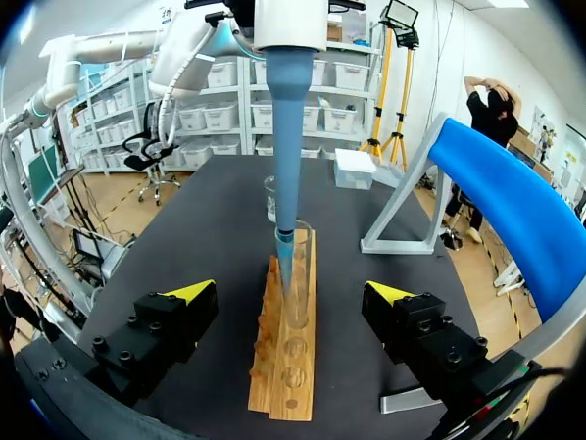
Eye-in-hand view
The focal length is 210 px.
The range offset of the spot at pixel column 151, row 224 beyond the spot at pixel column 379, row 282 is 89mm.
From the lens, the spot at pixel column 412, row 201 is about 513mm away.
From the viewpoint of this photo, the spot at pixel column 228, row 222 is 427mm away.
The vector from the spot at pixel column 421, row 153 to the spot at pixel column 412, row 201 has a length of 310mm.
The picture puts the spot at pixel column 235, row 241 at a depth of 388mm.
